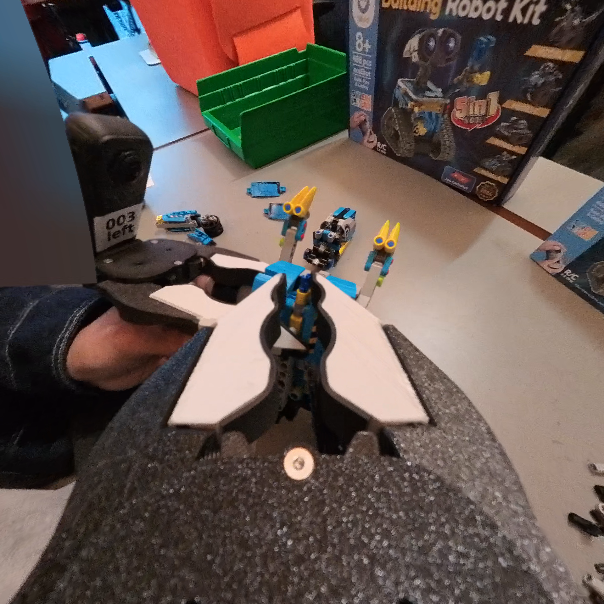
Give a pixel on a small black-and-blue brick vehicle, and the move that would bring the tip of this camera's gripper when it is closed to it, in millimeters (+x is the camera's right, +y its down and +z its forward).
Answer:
[330, 235], offset (37, -69, 169)

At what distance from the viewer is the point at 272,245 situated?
1.282 ft

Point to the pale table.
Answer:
(457, 294)

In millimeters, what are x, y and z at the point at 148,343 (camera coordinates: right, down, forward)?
(-110, 30, 182)

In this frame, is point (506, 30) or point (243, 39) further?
point (243, 39)

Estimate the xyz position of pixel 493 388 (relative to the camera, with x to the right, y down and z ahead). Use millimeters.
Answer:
(192, 86, 254)

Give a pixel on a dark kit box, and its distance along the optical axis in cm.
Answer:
(457, 98), 33.4 cm

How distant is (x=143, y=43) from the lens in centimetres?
112.8

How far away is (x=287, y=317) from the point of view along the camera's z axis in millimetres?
158

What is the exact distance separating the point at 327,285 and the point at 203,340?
6.0cm

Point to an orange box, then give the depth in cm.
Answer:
(209,39), 51.1 cm

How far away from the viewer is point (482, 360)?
26.9 centimetres

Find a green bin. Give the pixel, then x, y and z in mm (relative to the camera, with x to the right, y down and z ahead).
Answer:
(274, 108), at (-47, -333, 435)

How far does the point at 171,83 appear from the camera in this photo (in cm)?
82.1

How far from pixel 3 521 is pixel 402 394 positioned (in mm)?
368

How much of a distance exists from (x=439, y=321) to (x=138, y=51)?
5.189 feet

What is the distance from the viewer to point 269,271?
164 millimetres

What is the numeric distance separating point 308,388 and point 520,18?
40.7 centimetres

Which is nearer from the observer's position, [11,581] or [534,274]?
[11,581]

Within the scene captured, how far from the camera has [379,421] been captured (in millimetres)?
63

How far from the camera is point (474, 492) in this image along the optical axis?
0.051 metres

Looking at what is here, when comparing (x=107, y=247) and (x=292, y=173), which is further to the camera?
(x=292, y=173)
